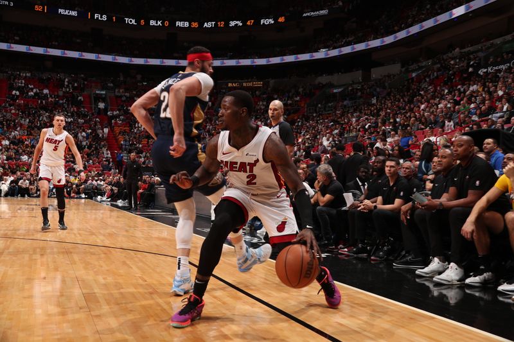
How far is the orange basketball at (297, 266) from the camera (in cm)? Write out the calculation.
Opposite edges: (297, 243), (297, 288)
True size ≈ 28.4 cm
Size in the image = 288 - 243 = 45 px
Focal length ≈ 440 px
Distance from the camera = focal length × true size / size in the image = 440 × 28.4 / 45 = 277.7 cm
